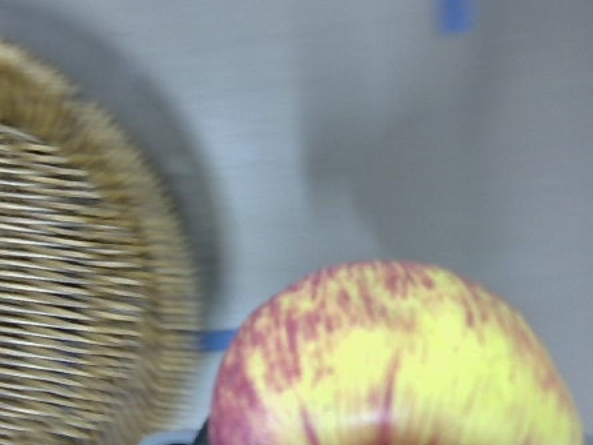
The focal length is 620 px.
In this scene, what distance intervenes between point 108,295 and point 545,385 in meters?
0.207

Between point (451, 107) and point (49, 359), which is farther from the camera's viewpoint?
point (49, 359)

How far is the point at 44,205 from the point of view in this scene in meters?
0.265

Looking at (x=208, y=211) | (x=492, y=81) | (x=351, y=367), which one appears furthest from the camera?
(x=208, y=211)

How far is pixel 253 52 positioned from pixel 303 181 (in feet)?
0.183

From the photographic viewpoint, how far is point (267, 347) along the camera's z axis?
10.8 cm

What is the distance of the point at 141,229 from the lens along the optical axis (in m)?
0.262

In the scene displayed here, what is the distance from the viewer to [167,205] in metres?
0.262

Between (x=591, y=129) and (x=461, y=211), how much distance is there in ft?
0.194

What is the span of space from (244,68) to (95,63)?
6.2 centimetres

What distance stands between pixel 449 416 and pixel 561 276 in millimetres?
181

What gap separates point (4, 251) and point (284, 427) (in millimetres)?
214

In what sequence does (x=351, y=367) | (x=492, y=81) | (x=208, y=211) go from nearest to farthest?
(x=351, y=367)
(x=492, y=81)
(x=208, y=211)

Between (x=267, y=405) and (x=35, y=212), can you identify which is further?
(x=35, y=212)

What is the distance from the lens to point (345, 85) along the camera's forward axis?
0.803 ft

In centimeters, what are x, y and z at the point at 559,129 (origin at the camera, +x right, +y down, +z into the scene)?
(10.4, -3.7, 24.2)

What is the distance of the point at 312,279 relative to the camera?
0.119 m

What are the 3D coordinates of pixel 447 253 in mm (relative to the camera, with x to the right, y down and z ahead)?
(62, 13, 256)

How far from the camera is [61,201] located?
0.865 ft

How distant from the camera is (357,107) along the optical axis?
246 millimetres

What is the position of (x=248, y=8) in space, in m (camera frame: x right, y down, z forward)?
(-0.019, -0.085, 0.242)

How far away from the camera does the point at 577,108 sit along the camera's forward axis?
24.0 cm

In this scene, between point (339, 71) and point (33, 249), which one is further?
point (33, 249)
